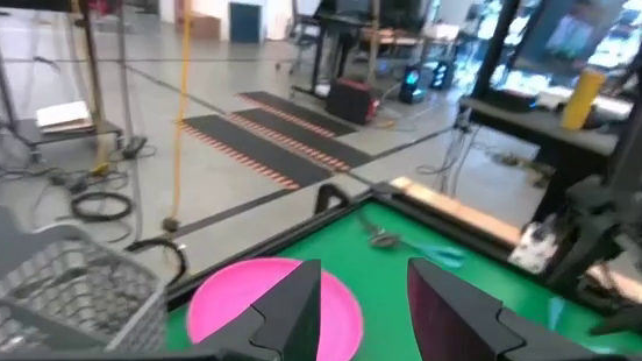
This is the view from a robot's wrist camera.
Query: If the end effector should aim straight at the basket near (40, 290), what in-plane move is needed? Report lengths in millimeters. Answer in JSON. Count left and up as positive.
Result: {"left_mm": 230, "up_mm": -94}
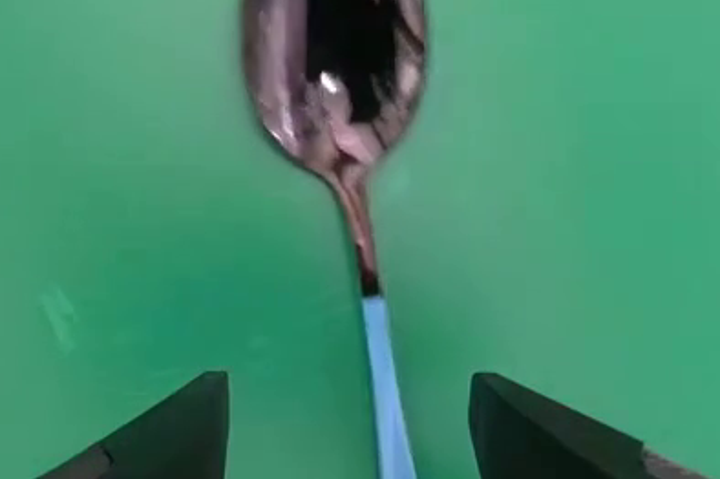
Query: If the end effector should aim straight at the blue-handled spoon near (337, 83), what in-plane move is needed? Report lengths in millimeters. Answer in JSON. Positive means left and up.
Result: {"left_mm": 1, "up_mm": 52}
